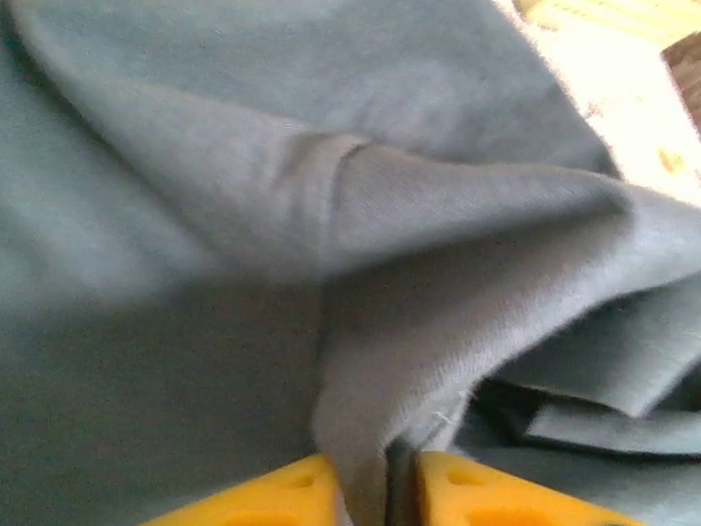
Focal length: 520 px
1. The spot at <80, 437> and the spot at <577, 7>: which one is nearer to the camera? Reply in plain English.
Looking at the spot at <80, 437> and the spot at <577, 7>, what sits nearer the lens is the spot at <80, 437>.
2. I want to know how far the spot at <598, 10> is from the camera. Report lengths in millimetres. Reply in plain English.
The camera depth at the spot at <598, 10> is 431 mm.
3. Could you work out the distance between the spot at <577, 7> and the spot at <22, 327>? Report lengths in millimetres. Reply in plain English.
The distance from the spot at <577, 7> to the spot at <22, 327> is 445 mm.
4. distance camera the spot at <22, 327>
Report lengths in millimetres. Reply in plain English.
Measured from the camera, the spot at <22, 327> is 136 mm away.
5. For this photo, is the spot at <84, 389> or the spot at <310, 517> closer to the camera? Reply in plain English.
Of the spot at <84, 389> and the spot at <310, 517>, the lower depth value goes to the spot at <310, 517>.
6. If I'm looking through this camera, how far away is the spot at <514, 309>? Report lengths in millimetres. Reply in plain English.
Along the camera's viewing axis, the spot at <514, 309> is 82 mm out.
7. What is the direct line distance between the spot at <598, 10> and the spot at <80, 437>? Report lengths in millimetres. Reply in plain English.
From the spot at <598, 10> to the spot at <80, 437> it is 480 mm.
